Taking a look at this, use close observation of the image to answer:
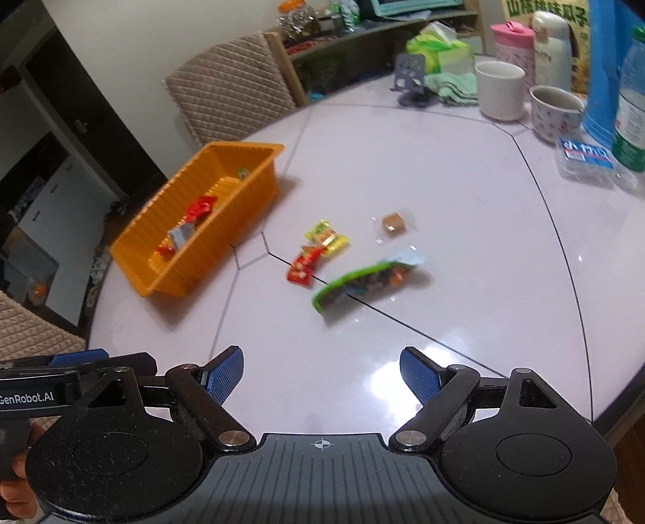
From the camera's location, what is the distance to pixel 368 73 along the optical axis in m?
1.150

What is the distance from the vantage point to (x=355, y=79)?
118.0 centimetres

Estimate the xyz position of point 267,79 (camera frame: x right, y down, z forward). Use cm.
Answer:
(-22.0, -78.5, 98.7)

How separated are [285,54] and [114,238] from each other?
2.317 m

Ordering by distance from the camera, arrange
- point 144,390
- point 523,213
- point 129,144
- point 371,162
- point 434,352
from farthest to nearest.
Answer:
point 129,144
point 371,162
point 523,213
point 434,352
point 144,390

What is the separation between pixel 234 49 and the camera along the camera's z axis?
2.846 feet

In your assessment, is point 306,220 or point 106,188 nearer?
point 306,220

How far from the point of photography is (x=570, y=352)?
0.191m

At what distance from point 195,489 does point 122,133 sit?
3.241 metres

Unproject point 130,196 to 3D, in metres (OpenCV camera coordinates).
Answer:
(-2.090, -0.880, 2.683)

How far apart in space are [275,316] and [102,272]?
2.381 metres

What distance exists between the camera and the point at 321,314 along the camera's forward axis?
30.1 centimetres

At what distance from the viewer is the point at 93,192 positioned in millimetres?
2262

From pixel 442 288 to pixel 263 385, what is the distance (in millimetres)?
197

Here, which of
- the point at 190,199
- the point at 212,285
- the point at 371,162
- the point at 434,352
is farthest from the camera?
the point at 190,199

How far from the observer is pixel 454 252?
0.288 metres

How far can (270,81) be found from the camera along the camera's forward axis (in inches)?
39.20

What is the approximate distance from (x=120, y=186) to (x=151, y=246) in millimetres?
3019

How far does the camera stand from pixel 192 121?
3.325ft

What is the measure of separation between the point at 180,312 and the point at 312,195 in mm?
243

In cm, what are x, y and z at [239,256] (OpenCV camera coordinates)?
(-11.2, -3.0, 39.2)

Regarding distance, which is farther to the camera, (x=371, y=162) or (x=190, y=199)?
(x=190, y=199)
